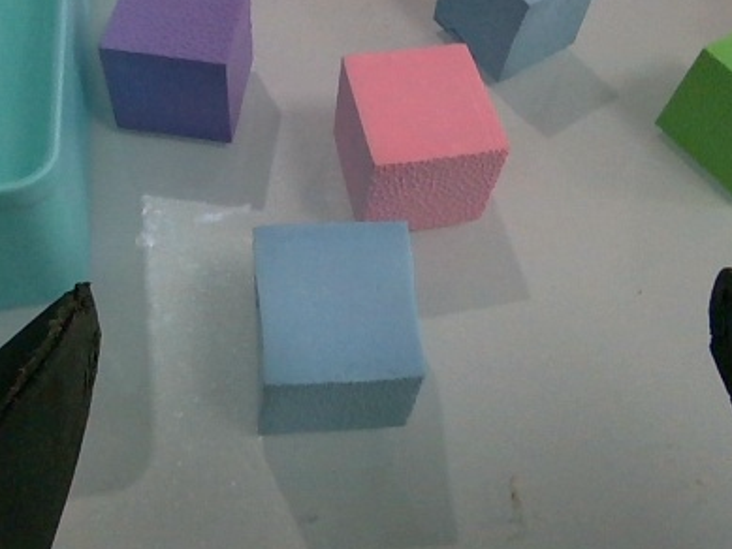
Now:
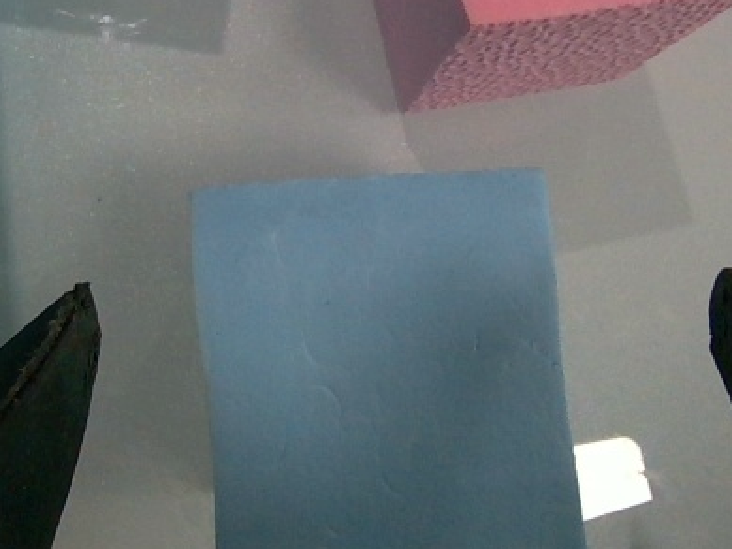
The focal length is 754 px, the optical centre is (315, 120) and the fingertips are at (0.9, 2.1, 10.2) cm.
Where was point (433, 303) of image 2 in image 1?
[357, 271]
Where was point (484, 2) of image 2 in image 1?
[381, 156]
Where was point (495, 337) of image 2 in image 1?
[384, 285]
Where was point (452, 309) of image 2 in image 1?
[365, 273]
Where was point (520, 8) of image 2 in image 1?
[397, 158]
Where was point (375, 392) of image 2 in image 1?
[332, 305]
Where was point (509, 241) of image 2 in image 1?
[391, 248]
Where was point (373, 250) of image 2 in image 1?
[331, 250]
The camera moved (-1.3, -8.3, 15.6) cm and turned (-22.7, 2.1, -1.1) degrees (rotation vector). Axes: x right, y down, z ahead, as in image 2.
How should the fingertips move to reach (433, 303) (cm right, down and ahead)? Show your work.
Same point in image 1: (357, 271)
Lens distortion: small
With the camera's turn undone = (357, 271) rotated by (22.7, -2.1, 1.1) degrees = (329, -31)
Parallax in y = -31 - 303 = -334 px
Pixels from centre = -31 - 120 = -151 px
Depth = (focal length * move down - pixels from centre * move ahead) / parallax = (754 * (-8.3) - (-151) * 15.6) / (-334) = (-6258.2 - (-2355.6)) / (-334) = -3902.6 / (-334) = 11.7 cm
Right of the camera = (x - centre x) * depth / focal length = (433 - 315) * 11.7 / 754 = 1.8 cm
Down from the camera = (y - centre y) * depth / focal length = (303 - 120) * 11.7 / 754 = 2.8 cm
Offset = (right, down, depth) - fingertips = (1.8, 2.8, 11.7) - (0.9, 2.1, 10.2) = (0.9, 0.7, 1.5) cm
Between the fingers? maybe
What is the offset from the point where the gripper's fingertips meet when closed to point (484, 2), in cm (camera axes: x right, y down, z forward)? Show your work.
Same point in image 1: (381, 156)
Lens distortion: small
With the camera's turn undone = (381, 156) rotated by (22.7, -2.1, 1.1) degrees = (358, -153)
Parallax in y = -153 - 2 = -155 px
Pixels from centre = -153 - 120 = -273 px
Depth = (focal length * move down - pixels from centre * move ahead) / parallax = (754 * (-8.3) - (-273) * 15.6) / (-155) = (-6258.2 - (-4258.8)) / (-155) = -1999.4 / (-155) = 12.9 cm
Right of the camera = (x - centre x) * depth / focal length = (484 - 315) * 12.9 / 754 = 2.9 cm
Down from the camera = (y - centre y) * depth / focal length = (2 - 120) * 12.9 / 754 = -2.0 cm
Offset = (right, down, depth) - fingertips = (2.9, -2.0, 12.9) - (0.9, 2.1, 10.2) = (2.0, -4.1, 2.7) cm
Between the fingers? no
